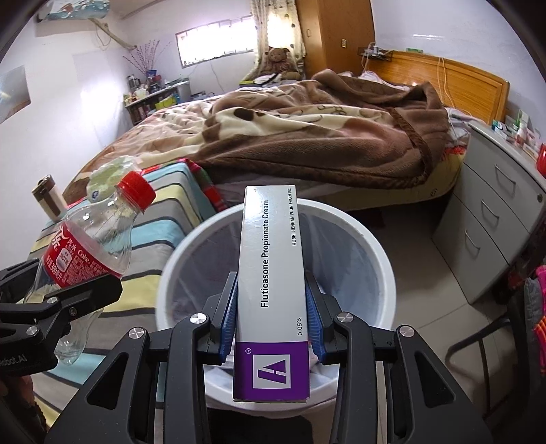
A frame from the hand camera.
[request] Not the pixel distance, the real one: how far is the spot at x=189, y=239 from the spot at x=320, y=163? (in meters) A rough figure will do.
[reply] 0.37 m
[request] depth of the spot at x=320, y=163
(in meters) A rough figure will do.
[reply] 0.49 m
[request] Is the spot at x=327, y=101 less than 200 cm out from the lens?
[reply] yes
